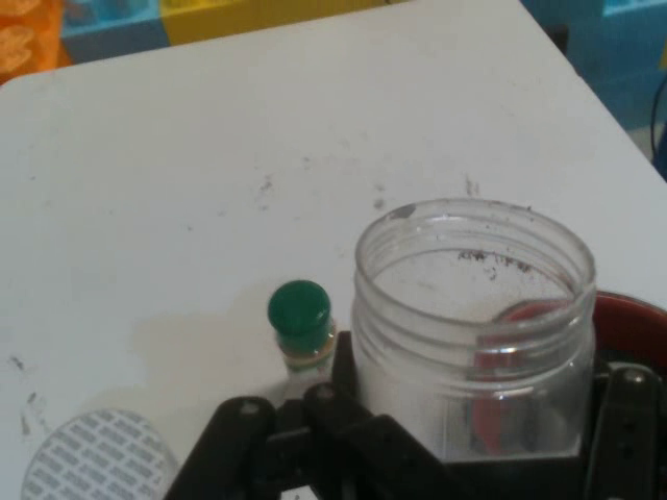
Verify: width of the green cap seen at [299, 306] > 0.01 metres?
Yep.
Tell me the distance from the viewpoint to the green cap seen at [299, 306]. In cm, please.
35.0
